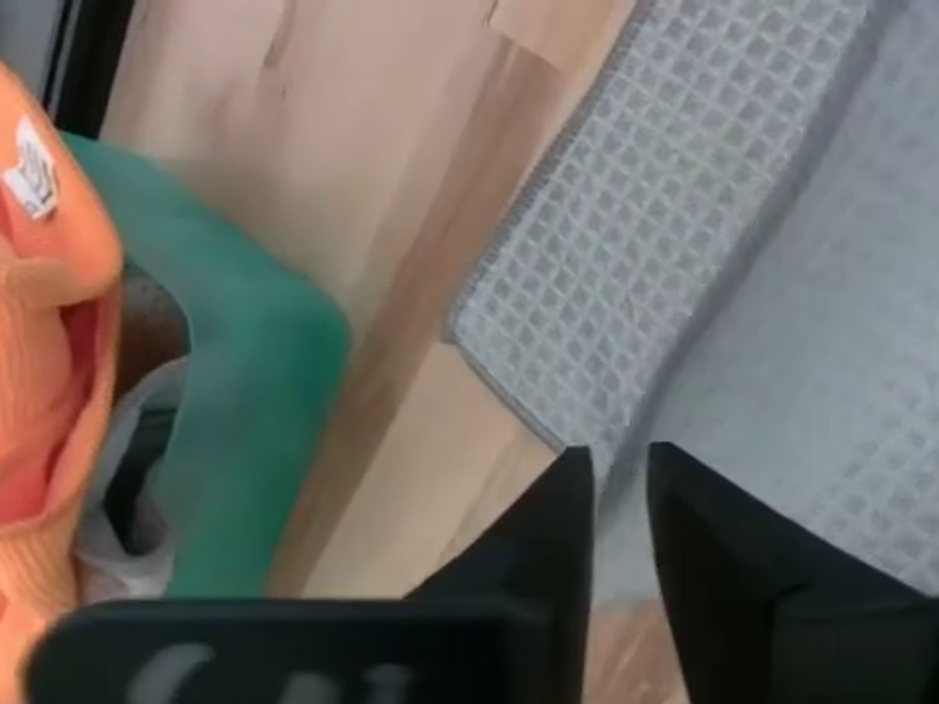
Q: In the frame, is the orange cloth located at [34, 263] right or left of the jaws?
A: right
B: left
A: B
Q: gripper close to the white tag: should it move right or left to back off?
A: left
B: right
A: B
